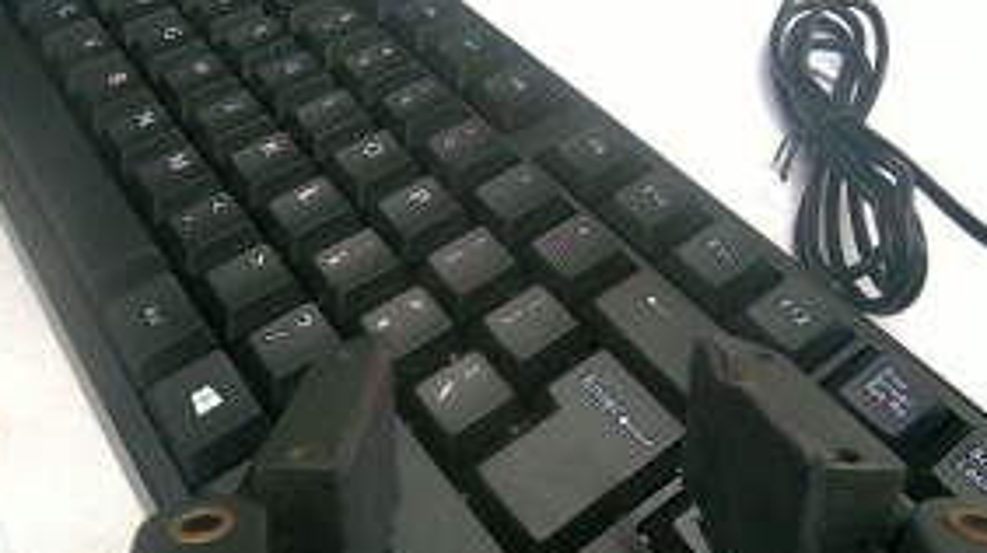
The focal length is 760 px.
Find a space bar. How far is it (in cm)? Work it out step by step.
Position in the image: (103, 239)
Edges: (22, 172), (82, 136)
Size in pixels = sqrt((82 - 22)^2 + (172 - 136)^2) = 70 px
Actual size ≈ 1.6 cm
Distance from the camera = focal length * actual size / size in pixels = 760 * 1.6 / 70 = 17.4 cm
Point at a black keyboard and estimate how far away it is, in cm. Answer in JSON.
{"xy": [302, 169], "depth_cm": 16.9}
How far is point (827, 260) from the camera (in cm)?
17.7
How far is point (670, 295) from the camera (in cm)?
14.7
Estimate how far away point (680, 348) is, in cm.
14.0
